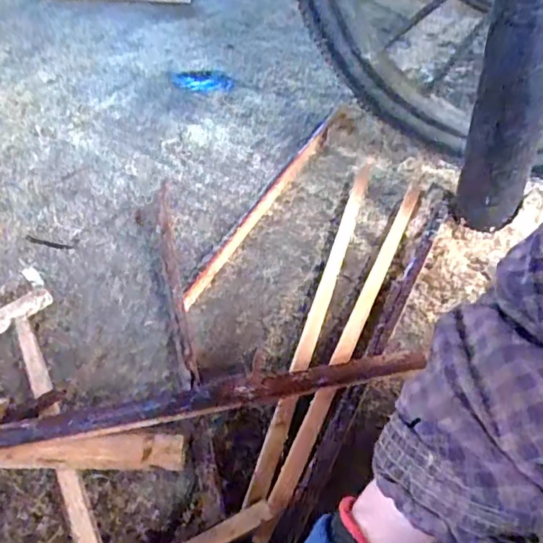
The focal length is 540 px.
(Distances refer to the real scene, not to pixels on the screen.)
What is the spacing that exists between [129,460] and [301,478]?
15.3cm

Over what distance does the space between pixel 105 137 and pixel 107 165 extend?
9.4cm

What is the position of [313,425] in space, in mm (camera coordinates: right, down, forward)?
(39, 143, 498)

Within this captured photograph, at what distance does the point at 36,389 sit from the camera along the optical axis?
0.557 m

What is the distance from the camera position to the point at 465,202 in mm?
662

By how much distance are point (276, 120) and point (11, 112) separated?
523 millimetres

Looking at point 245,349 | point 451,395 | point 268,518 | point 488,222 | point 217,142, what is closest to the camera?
point 451,395

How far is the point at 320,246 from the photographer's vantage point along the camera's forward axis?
2.332 feet

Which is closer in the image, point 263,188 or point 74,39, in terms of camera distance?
point 263,188

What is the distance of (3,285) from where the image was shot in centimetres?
68.7

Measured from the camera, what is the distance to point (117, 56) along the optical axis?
1189 mm

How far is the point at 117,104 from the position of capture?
1.030 m

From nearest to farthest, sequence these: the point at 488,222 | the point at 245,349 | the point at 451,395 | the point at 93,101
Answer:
1. the point at 451,395
2. the point at 245,349
3. the point at 488,222
4. the point at 93,101

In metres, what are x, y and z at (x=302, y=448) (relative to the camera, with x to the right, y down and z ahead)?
(0.028, 0.160, 0.487)

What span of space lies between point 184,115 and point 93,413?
0.646m

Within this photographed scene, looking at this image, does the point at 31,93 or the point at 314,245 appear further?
the point at 31,93

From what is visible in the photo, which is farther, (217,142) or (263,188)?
(217,142)

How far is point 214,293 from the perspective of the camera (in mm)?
654

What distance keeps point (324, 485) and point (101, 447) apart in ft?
0.660

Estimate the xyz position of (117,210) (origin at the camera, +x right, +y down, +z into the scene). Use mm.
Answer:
(-227, -89, 793)

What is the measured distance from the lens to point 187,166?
0.866m

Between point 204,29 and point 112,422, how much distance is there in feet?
3.659

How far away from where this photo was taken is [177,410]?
49.0cm
